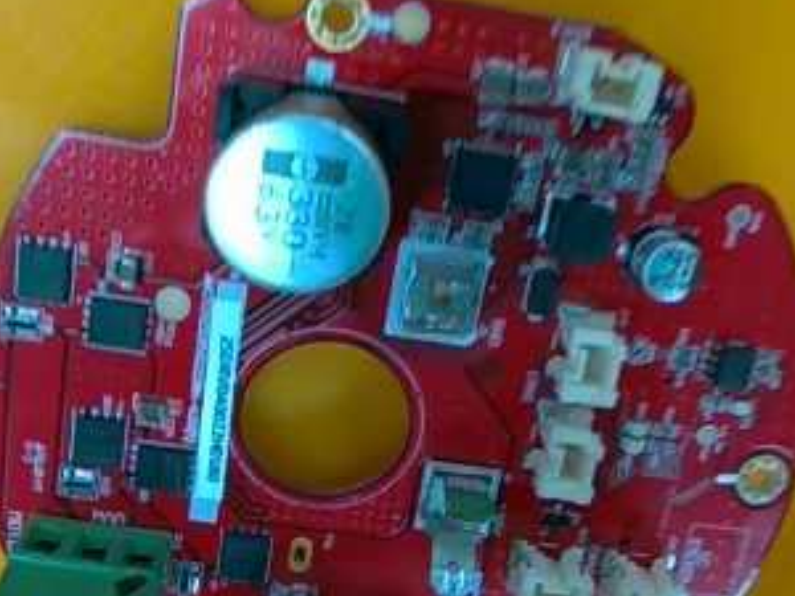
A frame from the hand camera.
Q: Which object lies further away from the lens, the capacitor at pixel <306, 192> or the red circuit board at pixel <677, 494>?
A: the red circuit board
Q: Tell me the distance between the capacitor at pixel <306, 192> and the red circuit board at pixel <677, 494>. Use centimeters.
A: about 6 cm
